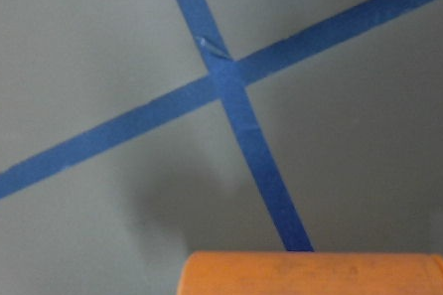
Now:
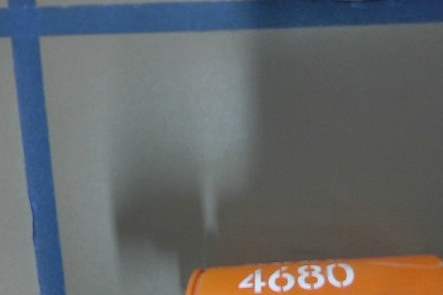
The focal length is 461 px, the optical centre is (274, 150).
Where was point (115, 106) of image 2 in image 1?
out of view
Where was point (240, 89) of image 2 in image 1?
out of view
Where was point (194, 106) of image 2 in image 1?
out of view
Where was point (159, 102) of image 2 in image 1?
out of view
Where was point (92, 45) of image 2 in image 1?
out of view
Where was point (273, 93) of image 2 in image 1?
out of view
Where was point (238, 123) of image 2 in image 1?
out of view
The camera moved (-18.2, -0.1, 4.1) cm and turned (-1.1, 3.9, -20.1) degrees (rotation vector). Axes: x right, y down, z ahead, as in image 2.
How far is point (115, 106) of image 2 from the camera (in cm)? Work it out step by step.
Same point in image 1: out of view, so can't triangulate
Depth by eye ≈ 16.5 cm
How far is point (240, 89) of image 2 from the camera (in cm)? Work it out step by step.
Same point in image 1: out of view, so can't triangulate
Depth by eye ≈ 16.4 cm
